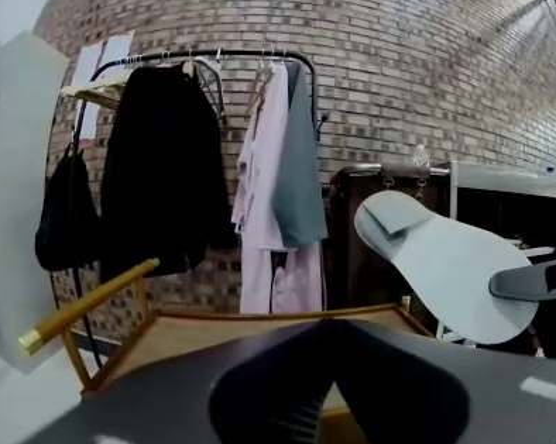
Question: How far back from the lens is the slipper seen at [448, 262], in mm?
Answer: 186 millimeters

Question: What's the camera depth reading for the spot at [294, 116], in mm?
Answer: 503 millimeters

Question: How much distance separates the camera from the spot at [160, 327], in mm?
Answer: 460 millimeters

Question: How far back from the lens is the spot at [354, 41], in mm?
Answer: 868 millimeters

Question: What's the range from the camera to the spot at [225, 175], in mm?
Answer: 970 millimeters

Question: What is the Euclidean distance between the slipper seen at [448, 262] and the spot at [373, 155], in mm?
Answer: 871 millimeters

